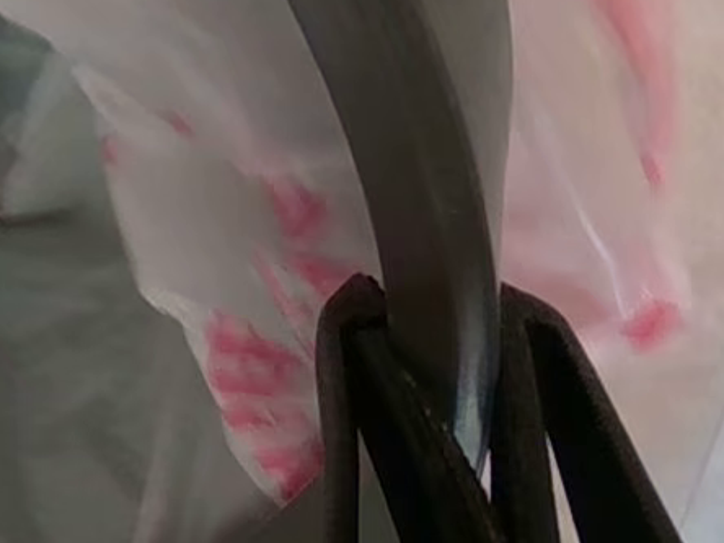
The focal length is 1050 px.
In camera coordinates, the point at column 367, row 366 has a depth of 11.7 cm.
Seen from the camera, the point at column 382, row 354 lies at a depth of 11.8 cm.
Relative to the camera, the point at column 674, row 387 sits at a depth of 56.2 cm.
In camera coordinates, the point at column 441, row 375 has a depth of 11.9 cm.
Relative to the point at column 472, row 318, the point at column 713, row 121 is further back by 34.1 cm.
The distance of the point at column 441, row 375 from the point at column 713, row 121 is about 37.5 cm.
